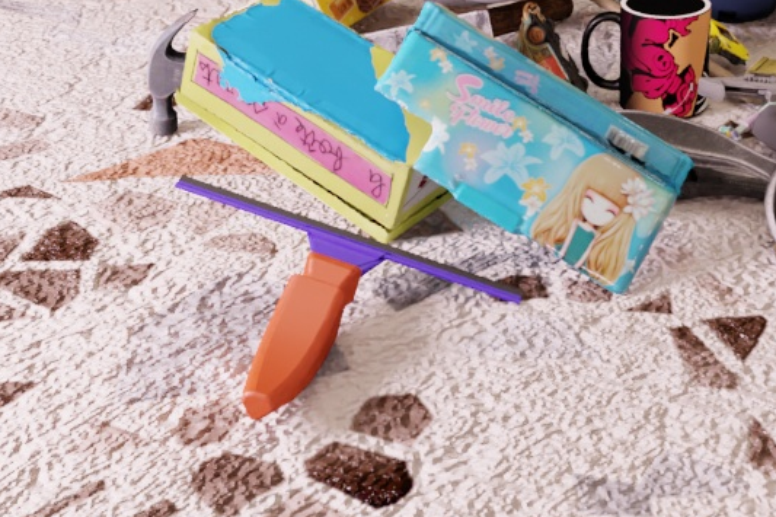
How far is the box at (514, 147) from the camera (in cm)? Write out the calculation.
Endpoints: (385, 69), (660, 231)
Actual span ≈ 23.2 cm
Span in the image = √((660 - 385)² + (231 - 69)²) = 319 px
Focal length ≈ 1340 px
Distance = focal length · actual span / span in the image = 1340 · 23.2 / 319 = 97.5 cm
